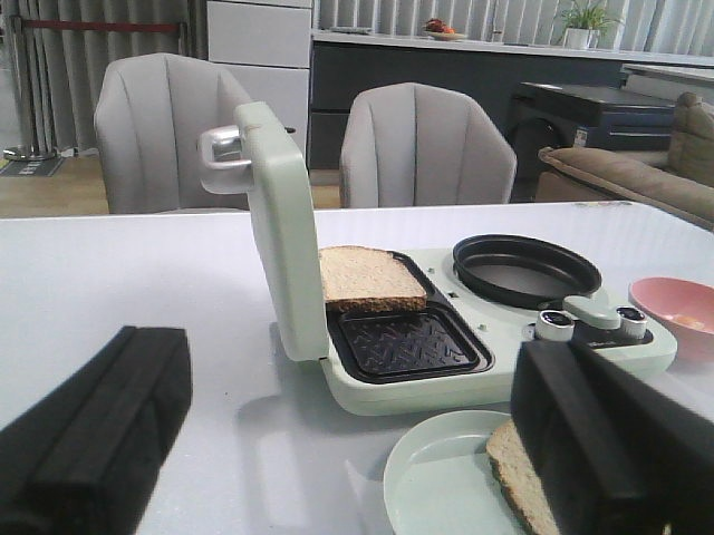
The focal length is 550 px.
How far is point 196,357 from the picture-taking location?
1.787 ft

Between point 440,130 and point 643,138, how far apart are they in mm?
1028

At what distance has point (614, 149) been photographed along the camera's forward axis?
205.8 cm

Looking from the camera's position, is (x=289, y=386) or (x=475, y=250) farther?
(x=475, y=250)

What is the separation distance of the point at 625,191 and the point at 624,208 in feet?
2.04

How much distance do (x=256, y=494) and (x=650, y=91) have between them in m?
2.51

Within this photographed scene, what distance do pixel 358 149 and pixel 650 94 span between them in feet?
5.38

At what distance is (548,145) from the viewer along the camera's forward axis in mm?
2213

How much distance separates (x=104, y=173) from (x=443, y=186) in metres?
0.93

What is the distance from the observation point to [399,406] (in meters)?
0.45

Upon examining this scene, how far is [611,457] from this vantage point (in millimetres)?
77

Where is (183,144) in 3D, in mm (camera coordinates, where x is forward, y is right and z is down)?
(1687, -536, -302)

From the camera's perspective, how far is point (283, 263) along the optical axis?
14.39 inches

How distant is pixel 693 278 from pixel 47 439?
0.93 metres

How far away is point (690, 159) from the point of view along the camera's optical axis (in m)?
1.79

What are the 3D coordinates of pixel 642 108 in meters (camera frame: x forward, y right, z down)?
(2.027, 1.043, -0.492)

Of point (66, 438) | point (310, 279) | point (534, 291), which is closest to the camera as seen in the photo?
point (66, 438)

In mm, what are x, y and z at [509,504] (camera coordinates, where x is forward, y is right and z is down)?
(404, 111, 192)

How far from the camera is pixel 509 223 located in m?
0.98

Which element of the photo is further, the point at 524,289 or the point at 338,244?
the point at 338,244

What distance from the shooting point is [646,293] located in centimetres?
66.2

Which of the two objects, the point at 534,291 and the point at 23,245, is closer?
the point at 534,291

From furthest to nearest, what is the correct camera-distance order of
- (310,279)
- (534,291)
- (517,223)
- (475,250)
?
1. (517,223)
2. (475,250)
3. (534,291)
4. (310,279)
